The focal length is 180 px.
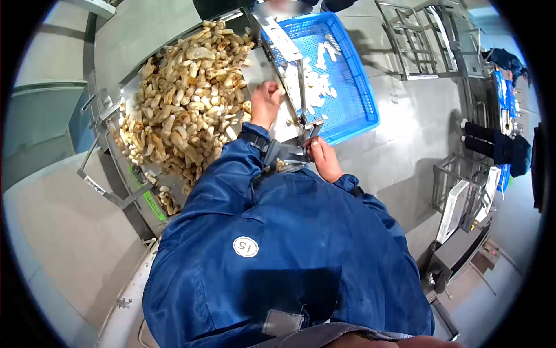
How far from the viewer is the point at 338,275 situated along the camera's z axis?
17.2 centimetres

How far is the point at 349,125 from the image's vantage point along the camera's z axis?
776mm

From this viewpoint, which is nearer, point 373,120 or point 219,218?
point 219,218

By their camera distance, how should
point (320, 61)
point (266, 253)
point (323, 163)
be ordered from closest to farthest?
point (266, 253)
point (323, 163)
point (320, 61)

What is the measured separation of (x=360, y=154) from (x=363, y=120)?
0.665 m

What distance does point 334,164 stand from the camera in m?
0.429

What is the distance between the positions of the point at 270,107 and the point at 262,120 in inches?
1.44

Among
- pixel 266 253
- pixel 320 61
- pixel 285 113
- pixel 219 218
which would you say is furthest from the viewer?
pixel 320 61

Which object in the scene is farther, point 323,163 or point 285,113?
point 285,113

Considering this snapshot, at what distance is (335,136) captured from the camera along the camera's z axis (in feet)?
2.575

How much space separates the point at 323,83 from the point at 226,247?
77.0 cm

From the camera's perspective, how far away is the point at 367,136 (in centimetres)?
132.1

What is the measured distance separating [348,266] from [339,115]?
72.3 centimetres

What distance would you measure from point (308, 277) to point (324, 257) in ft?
0.120

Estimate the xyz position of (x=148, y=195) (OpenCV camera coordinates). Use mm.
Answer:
(-628, 138, 731)

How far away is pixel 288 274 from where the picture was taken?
0.567 feet

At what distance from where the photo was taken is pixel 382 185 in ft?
4.673

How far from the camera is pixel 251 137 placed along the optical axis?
1.306 ft

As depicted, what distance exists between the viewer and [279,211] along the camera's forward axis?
25.7 cm

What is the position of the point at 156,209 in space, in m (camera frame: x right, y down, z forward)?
(-0.599, 0.212, 0.754)

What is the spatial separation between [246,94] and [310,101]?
0.343 metres

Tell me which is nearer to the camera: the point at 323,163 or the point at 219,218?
the point at 219,218

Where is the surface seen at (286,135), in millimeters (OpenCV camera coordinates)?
(40, -99, 535)
